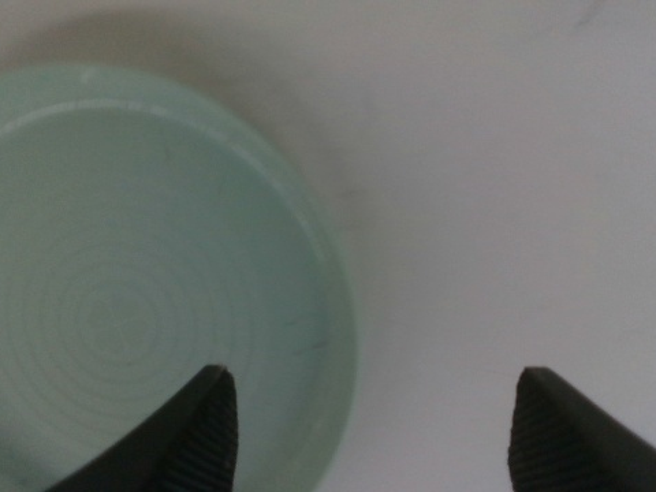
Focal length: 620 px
Operator: How far does the camera sit from the spot at pixel (472,290) (cm)? Number only.
Robot: 21.5
Operator: Please estimate how far the spot at pixel (392,32) lies from the spot at pixel (369,381). Measure in cm. Number only.
Robot: 12.3
Operator: Find a green bowl. Give the pixel, then the depth in cm.
Robot: (108,286), 22.7 centimetres
